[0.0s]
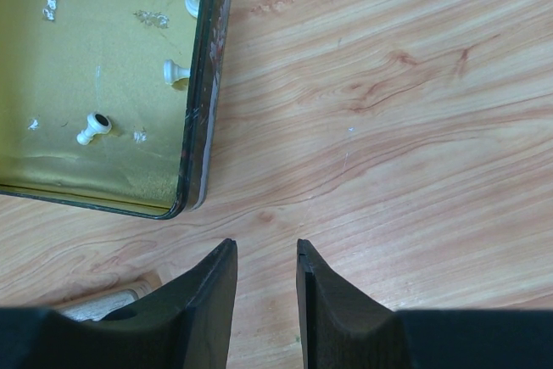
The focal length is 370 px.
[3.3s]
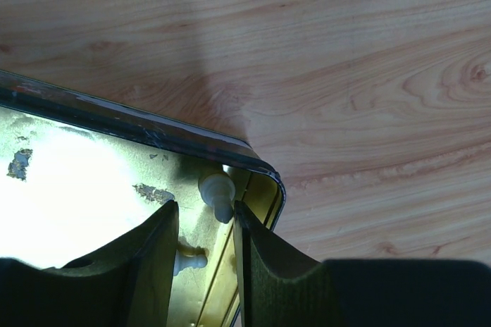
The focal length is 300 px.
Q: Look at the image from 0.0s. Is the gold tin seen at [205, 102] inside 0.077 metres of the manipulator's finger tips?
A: No.
